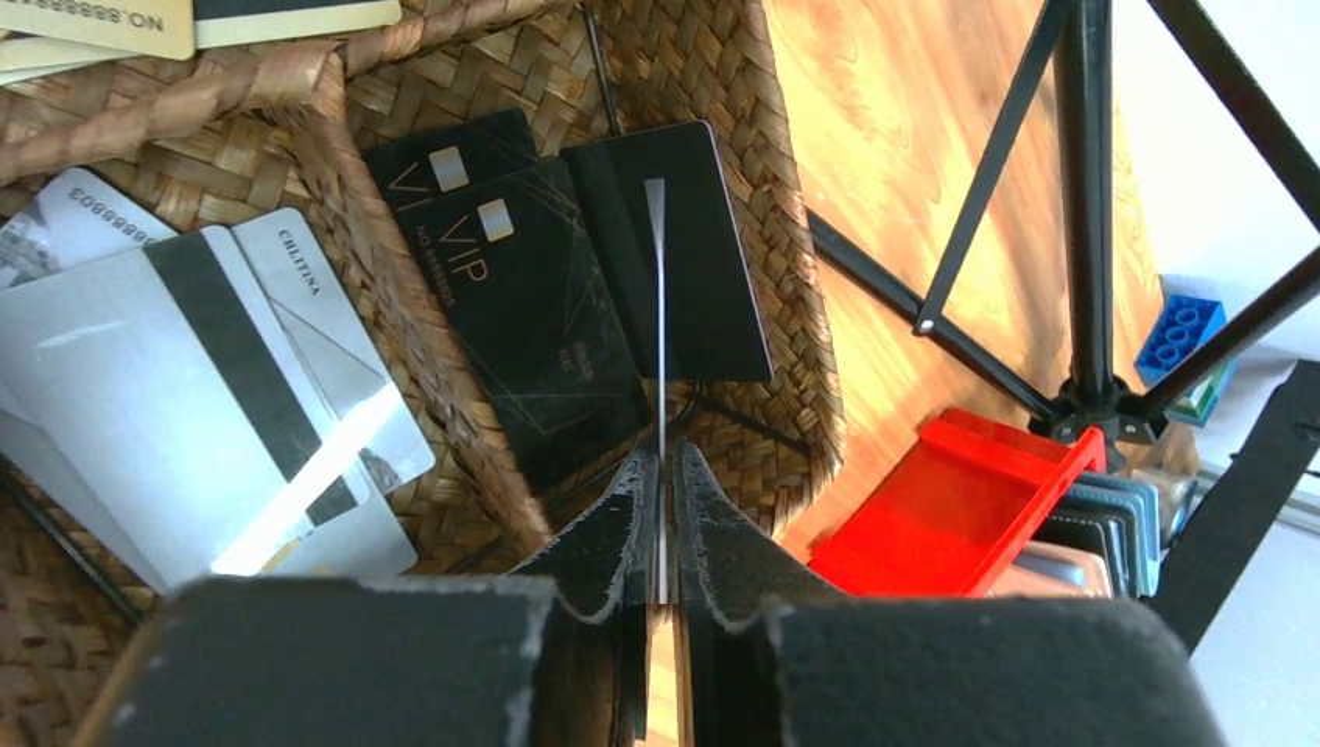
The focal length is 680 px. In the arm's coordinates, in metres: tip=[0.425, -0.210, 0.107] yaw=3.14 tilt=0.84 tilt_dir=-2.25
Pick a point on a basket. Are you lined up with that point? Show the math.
Basket: pixel (747, 94)
Spot straight below the gripper: (512, 371)
Error right in the picture: about 0.036 m
Error up in the picture: about 0.080 m
Picture right, in the arm's axes = (cos(yaw), sin(yaw)) = (cos(3.14), sin(3.14)) = (-1.000, 0.002)
Picture up, in the arm's axes = (-sin(yaw), cos(yaw)) = (-0.002, -1.000)
Move = error right * picture right + error up * picture up = 0.036 * (-1.000, 0.002) + 0.080 * (-0.002, -1.000) = (-0.036, -0.080) m
Target = tip + move = (0.425, -0.210) + (-0.036, -0.080) = (0.389, -0.290) m
Length of the move = sqrt((-0.036)^2 + (-0.080)^2) = 0.088 m
Lined up (within 0.02 m)? 0.088 >= 0.02, so no
